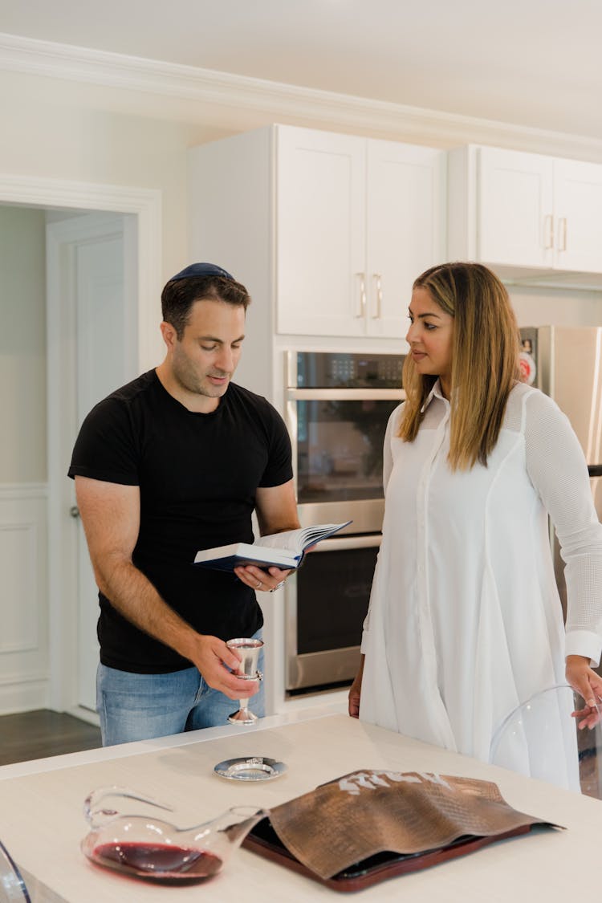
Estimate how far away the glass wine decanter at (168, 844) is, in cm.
124.1
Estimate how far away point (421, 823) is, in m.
1.296
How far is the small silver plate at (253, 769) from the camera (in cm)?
157.4
